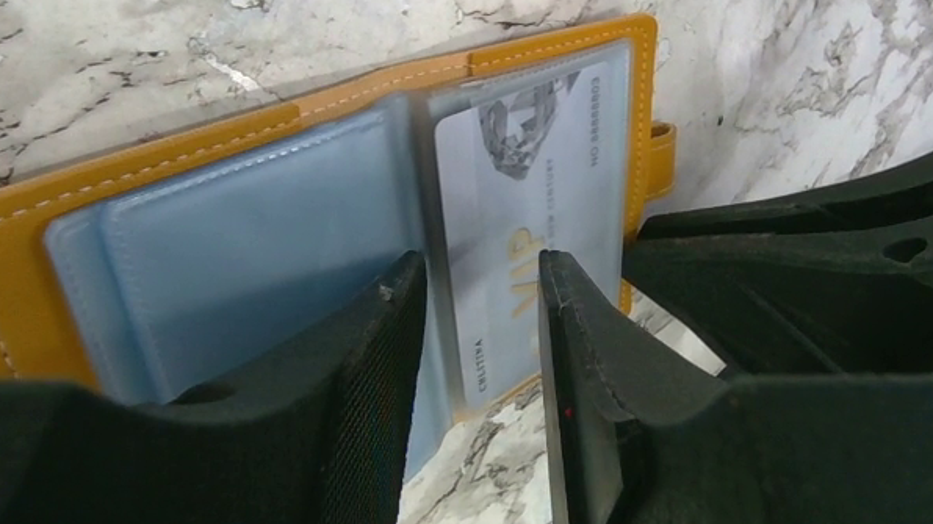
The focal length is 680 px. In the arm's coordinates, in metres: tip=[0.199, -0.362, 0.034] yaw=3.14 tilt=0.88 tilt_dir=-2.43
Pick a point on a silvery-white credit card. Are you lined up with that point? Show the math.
Silvery-white credit card: pixel (526, 188)
Going straight down, the gripper lands at: (454, 250)
Offset right in the picture ≈ 0.021 m
Offset up in the picture ≈ 0.011 m
Picture right, in the arm's axes = (cos(yaw), sin(yaw)) = (cos(3.14), sin(3.14)) = (-1.000, 0.002)
Picture up, in the arm's axes = (-sin(yaw), cos(yaw)) = (-0.002, -1.000)
Move = offset right · picture right + offset up · picture up = 0.021 · (-1.000, 0.002) + 0.011 · (-0.002, -1.000) = (-0.021, -0.011) m
Goal = tip + move = (0.199, -0.362) + (-0.021, -0.011) = (0.178, -0.373) m
Distance to move = √((-0.021)² + (-0.011)²) = 0.024 m
Lined up (within 0.02 m)? 0.024 ≥ 0.02, so no
